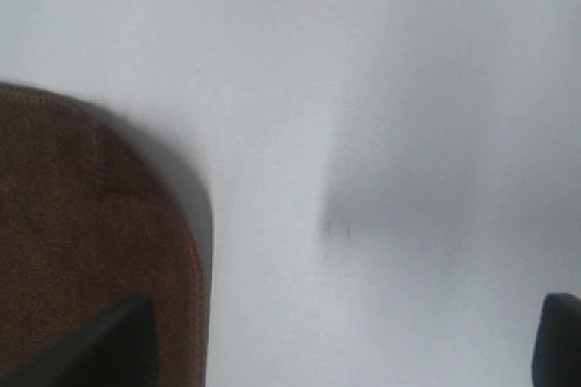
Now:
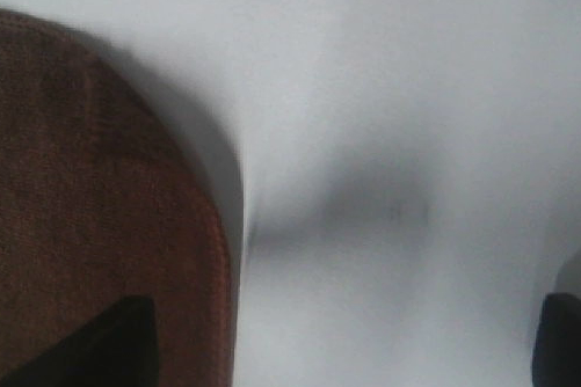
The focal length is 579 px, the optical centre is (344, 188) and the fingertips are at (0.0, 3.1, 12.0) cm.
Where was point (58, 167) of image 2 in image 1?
[68, 208]
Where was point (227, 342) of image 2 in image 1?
[201, 342]
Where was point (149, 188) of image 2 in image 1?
[140, 221]
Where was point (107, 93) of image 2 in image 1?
[108, 148]
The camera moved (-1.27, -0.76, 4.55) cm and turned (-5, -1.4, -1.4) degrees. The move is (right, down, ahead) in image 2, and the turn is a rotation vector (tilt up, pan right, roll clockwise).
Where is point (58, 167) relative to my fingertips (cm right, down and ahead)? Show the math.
In image 1: (68, 208)
Lens distortion: small
Without the rotation = (68, 208) rotated by (5, 1.4, 1.4) degrees = (85, 151)
Parallax in x = 85 - 58 = 27 px
Pixels from centre = 85 - 344 = -259 px
Depth = (focal length × move right - pixels from centre × move ahead) / parallax = (579 × (-1.27) - (-259) × 4.55) / 27 = (-735.33 - (-1178.45)) / 27 = 443.12 / 27 = 16.4 cm
Right of the camera = (x - centre x) × depth / focal length = (58 - 344) × 16.4 / 579 = -8.1 cm
Down from the camera = (y - centre y) × depth / focal length = (167 - 188) × 16.4 / 579 = -0.6 cm
Offset = (right, down, depth) - fingertips = (-8.1, -0.6, 16.4) - (0.0, 3.1, 12.0) = (-8.1, -3.7, 4.4) cm
Between the fingers? no
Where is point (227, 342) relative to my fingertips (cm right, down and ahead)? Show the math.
In image 1: (201, 342)
Lens distortion: small
Without the rotation = (201, 342) rotated by (5, 1.4, 1.4) degrees = (215, 285)
Parallax in y = 285 - 342 = -57 px
Pixels from centre = 285 - 188 = 97 px
Depth = (focal length × move down - pixels from centre × move ahead) / parallax = (579 × (-0.76) - 97 × 4.55) / (-57) = (-440.04 - 441.35) / (-57) = -881.39 / (-57) = 15.5 cm
Right of the camera = (x - centre x) × depth / focal length = (227 - 344) × 15.5 / 579 = -3.1 cm
Down from the camera = (y - centre y) × depth / focal length = (342 - 188) × 15.5 / 579 = 4.1 cm
Offset = (right, down, depth) - fingertips = (-3.1, 4.1, 15.5) - (0.0, 3.1, 12.0) = (-3.1, 1.0, 3.5) cm
Between the fingers? no
